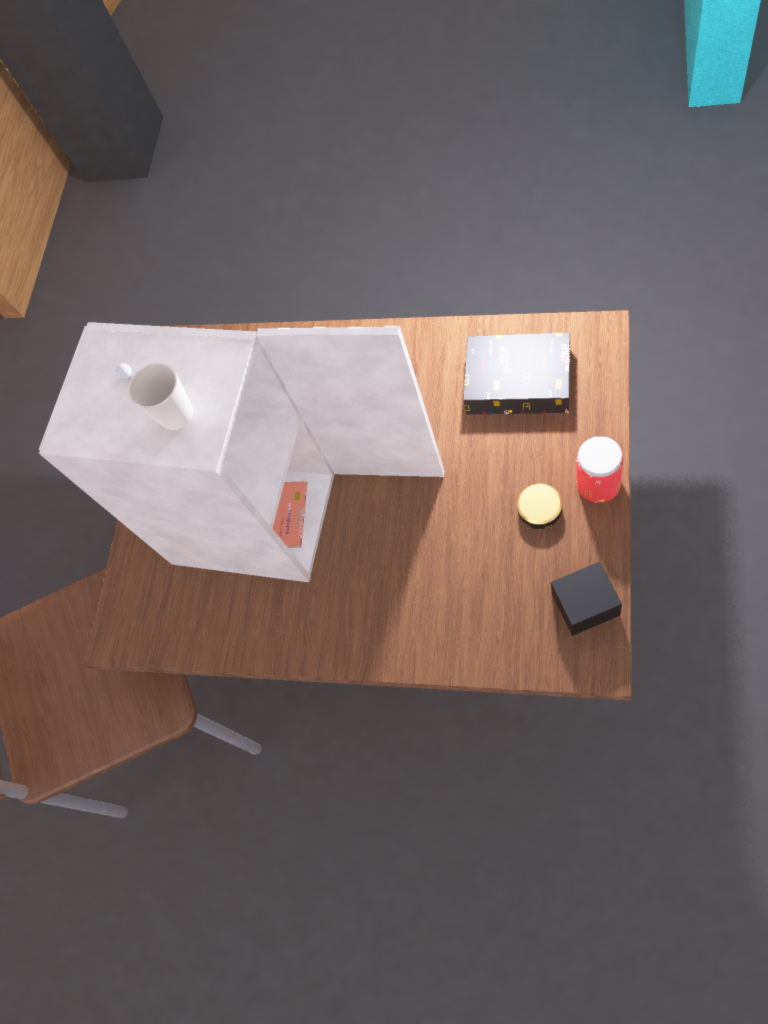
How far away does the jar at (599, 469) sit from the point where this was shot? Give it in m. Tell me briefly.
Answer:
Maybe 1.6 m.
depth from camera for the cup at (156, 390)
Give it in m. Tell me briefly.
Answer:
1.4 m.
farther from camera: pixel (314, 699) than pixel (299, 473)? Yes or no?
Answer:
yes
Does pixel (476, 410) fall at a range of less than 1.3 m from the camera? Yes or no?
Answer:
no
